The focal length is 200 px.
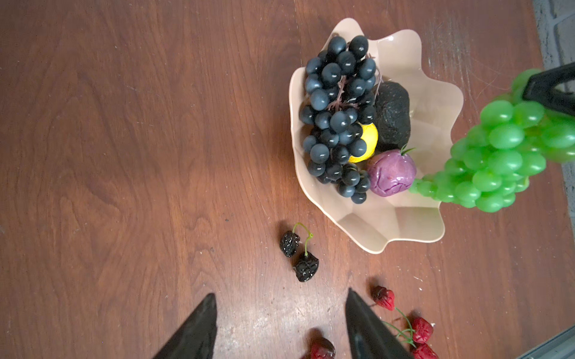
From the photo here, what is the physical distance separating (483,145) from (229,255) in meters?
0.272

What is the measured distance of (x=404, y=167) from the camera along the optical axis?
0.770ft

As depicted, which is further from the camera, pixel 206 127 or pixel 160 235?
pixel 206 127

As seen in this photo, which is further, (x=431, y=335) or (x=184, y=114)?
(x=431, y=335)

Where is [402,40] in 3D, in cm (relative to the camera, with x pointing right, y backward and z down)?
(16.3, -27.5, -18.6)

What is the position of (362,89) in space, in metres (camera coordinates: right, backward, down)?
(0.080, -0.202, -0.090)

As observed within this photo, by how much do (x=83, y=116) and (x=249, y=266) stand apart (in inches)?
9.05

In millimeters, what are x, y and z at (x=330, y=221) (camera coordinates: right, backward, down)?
(64, -272, 45)

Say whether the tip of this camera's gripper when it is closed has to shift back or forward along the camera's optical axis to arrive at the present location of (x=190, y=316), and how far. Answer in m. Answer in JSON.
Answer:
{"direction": "back", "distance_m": 0.017}

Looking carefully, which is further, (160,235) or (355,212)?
(355,212)

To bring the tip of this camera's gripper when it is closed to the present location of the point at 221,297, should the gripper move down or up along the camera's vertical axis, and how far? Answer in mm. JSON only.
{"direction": "down", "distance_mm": 67}

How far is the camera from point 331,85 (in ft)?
0.658

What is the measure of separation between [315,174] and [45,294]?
27.9 cm

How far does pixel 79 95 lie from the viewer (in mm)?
208

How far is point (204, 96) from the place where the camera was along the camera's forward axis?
0.794 feet

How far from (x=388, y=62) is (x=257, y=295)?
342mm

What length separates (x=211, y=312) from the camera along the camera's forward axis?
0.272ft

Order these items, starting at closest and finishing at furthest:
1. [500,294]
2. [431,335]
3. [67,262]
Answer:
[67,262] → [431,335] → [500,294]

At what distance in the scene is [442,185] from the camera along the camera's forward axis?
0.714ft

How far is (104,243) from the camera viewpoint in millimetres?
203

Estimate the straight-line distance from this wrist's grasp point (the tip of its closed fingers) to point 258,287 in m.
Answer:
0.161

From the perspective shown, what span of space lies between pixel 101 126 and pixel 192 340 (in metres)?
0.240

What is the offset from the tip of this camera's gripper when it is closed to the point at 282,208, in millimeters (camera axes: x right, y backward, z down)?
(0, -162, -24)

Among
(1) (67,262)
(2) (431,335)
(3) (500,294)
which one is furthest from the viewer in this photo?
(3) (500,294)

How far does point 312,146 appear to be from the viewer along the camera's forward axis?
206 mm

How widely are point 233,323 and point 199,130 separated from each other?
0.212m

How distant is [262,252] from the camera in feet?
0.803
